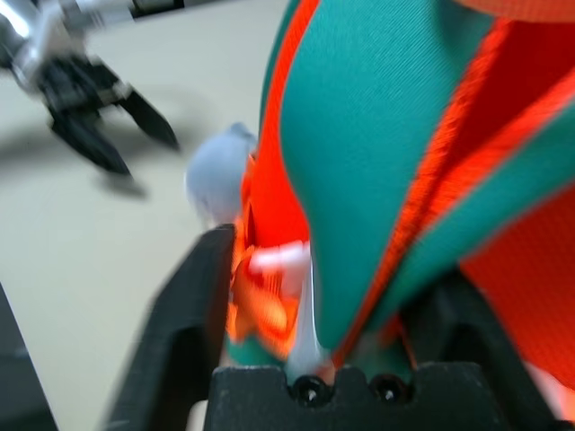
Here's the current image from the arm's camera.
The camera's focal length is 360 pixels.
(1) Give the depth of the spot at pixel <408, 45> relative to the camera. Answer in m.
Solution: 0.069m
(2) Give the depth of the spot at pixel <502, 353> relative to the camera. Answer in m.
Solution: 0.067m
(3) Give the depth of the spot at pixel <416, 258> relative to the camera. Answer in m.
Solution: 0.075m
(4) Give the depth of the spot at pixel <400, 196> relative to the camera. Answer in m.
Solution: 0.072m
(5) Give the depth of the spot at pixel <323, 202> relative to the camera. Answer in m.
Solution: 0.085m
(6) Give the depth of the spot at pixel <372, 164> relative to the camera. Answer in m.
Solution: 0.077m
